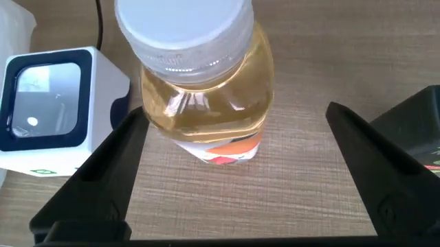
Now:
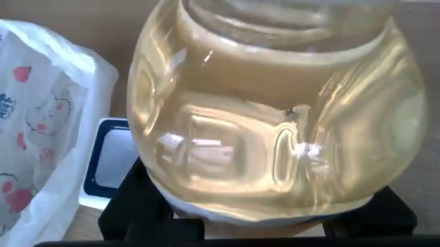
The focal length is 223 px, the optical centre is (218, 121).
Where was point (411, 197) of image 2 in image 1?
[377, 94]
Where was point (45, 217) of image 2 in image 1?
out of view
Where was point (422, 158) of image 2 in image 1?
[383, 57]
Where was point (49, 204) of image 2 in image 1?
out of view
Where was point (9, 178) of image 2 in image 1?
out of view
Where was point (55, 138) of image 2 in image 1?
out of view
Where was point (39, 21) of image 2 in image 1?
out of view
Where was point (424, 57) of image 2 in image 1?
out of view
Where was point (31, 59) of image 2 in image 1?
out of view
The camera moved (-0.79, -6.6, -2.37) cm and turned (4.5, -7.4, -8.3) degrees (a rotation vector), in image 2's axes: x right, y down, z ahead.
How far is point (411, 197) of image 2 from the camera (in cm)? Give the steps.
In image 1: (377, 94)
Lens distortion: small
Without the rotation = (377, 94) rotated by (-4.5, 7.4, 8.3) degrees = (426, 138)
Parallax in y = 138 - 197 = -59 px
Pixels from centre = 138 - 121 = 17 px
Depth = (focal length * move down - pixels from centre * move ahead) / parallax = (223 * (-6.6) - 17 * (-2.37)) / (-59) = (-1471.8 - (-40.29)) / (-59) = -1431.51 / (-59) = 24.3 cm
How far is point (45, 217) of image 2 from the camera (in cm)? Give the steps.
In image 1: out of view, so can't triangulate
Depth by eye ~ 24.7 cm
